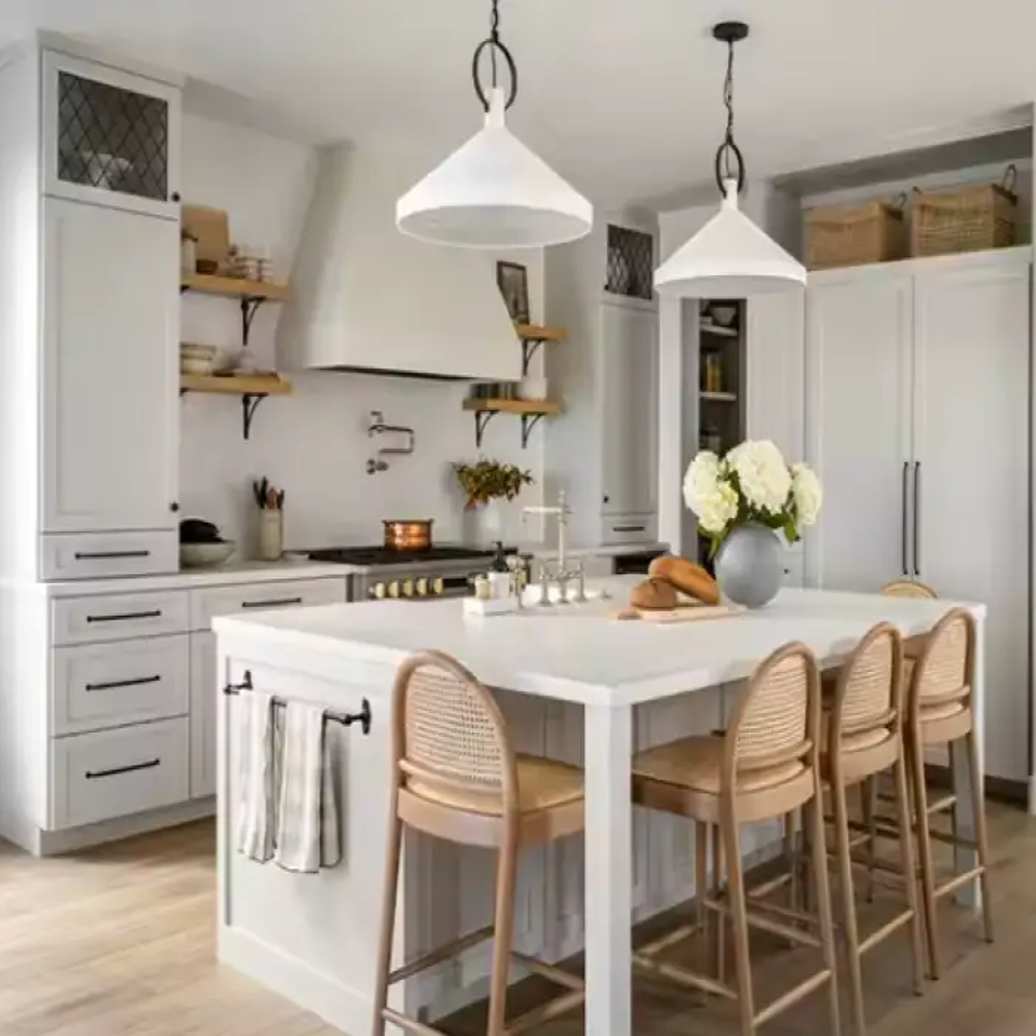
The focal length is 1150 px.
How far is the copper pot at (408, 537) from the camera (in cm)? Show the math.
Edges: (384, 536), (432, 534)
Physical size ~ 22.4 cm
Apparent size = sqrt((432 - 384)**2 + (536 - 534)**2) = 48 px
Distance from the camera = focal length * physical size / apparent size = 1150 * 22.4 / 48 = 536.7 cm
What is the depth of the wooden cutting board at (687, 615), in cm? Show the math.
Edges: (615, 617), (743, 611)
Physical size ~ 34.9 cm
Apparent size = sqrt((743 - 615)**2 + (617 - 611)**2) = 128 px
Distance from the camera = focal length * physical size / apparent size = 1150 * 34.9 / 128 = 313.6 cm
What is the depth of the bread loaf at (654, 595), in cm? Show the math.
Edges: (630, 595), (677, 595)
Physical size ~ 12.9 cm
Apparent size = 677 - 630 = 47 px
Distance from the camera = focal length * physical size / apparent size = 1150 * 12.9 / 47 = 315.6 cm
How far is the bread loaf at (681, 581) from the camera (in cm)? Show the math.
Edges: (650, 562), (720, 597)
Physical size ~ 22.0 cm
Apparent size = sqrt((720 - 650)**2 + (597 - 562)**2) = 78 px
Distance from the camera = focal length * physical size / apparent size = 1150 * 22.0 / 78 = 324.4 cm
